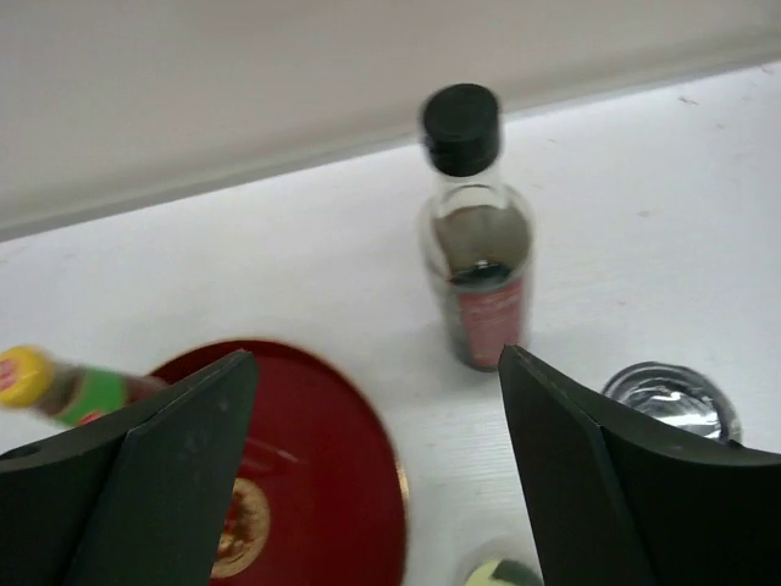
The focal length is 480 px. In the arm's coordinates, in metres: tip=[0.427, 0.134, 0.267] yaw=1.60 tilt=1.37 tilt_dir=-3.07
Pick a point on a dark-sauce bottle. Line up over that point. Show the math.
Dark-sauce bottle: at (476, 244)
Spot straight below the gripper: (460, 473)
Gap right in the picture ≈ 0.033 m
Gap up in the picture ≈ 0.080 m
Picture right, in the arm's axes = (cos(yaw), sin(yaw)) = (cos(1.60), sin(1.60)) = (-0.029, 1.000)
Picture up, in the arm's axes = (-sin(yaw), cos(yaw)) = (-1.000, -0.029)
Move = gap right × picture right + gap up × picture up = 0.033 × (-0.029, 1.000) + 0.080 × (-1.000, -0.029) = (-0.081, 0.031) m
Goal = tip + move = (0.427, 0.134) + (-0.081, 0.031) = (0.346, 0.165) m
Distance to move = √((-0.081)² + 0.031²) = 0.087 m
Lined up before the move (within 0.02 m)? 0.087 ≥ 0.02, so no
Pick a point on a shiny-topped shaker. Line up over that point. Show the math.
Shiny-topped shaker: at (671, 397)
Spot straight below the gripper: (460, 473)
Gap right in the picture ≈ 0.157 m
Gap up in the picture ≈ 0.044 m
Picture right, in the arm's axes = (cos(yaw), sin(yaw)) = (cos(1.60), sin(1.60)) = (-0.029, 1.000)
Picture up, in the arm's axes = (-sin(yaw), cos(yaw)) = (-1.000, -0.029)
Move = gap right × picture right + gap up × picture up = 0.157 × (-0.029, 1.000) + 0.044 × (-1.000, -0.029) = (-0.049, 0.156) m
Goal = tip + move = (0.427, 0.134) + (-0.049, 0.156) = (0.378, 0.290) m
Distance to move = √((-0.049)² + 0.156²) = 0.164 m
Lined up before the move (within 0.02 m)? 0.164 ≥ 0.02, so no
